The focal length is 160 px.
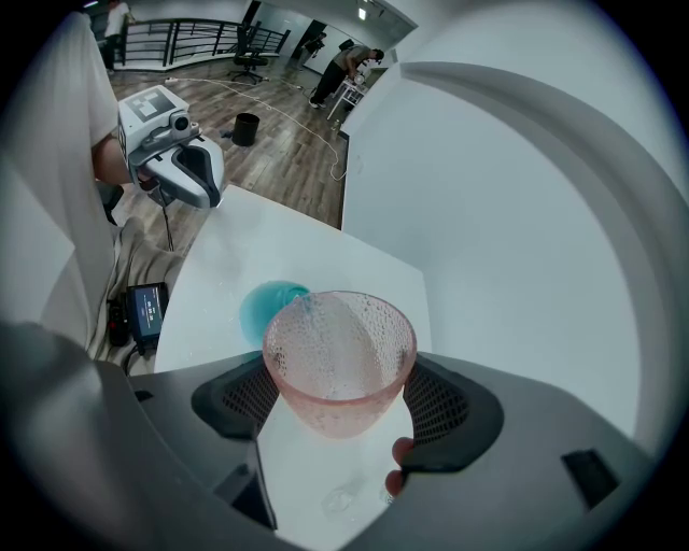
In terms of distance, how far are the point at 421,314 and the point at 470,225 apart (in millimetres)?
371

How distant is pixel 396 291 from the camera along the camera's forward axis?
1.403 ft

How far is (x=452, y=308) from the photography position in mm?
472

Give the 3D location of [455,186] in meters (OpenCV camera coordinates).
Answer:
(0.490, -0.365, 0.569)

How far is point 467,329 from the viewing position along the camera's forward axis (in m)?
0.409

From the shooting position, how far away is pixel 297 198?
1.302 meters

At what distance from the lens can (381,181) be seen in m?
1.093

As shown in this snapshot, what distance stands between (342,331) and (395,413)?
0.359m

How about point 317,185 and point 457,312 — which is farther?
point 317,185

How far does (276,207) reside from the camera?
31.0 cm

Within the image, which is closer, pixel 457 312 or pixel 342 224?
pixel 457 312

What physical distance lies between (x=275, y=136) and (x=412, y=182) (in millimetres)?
1669

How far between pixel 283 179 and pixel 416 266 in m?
1.320

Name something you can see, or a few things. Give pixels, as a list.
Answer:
- cup [340,356]
- teal container [273,308]

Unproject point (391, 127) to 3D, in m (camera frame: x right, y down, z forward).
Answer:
(0.487, -1.402, 1.244)

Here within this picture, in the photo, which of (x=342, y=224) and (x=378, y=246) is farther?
(x=342, y=224)

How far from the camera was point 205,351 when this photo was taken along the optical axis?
0.559 ft

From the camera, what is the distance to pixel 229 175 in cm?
102.1
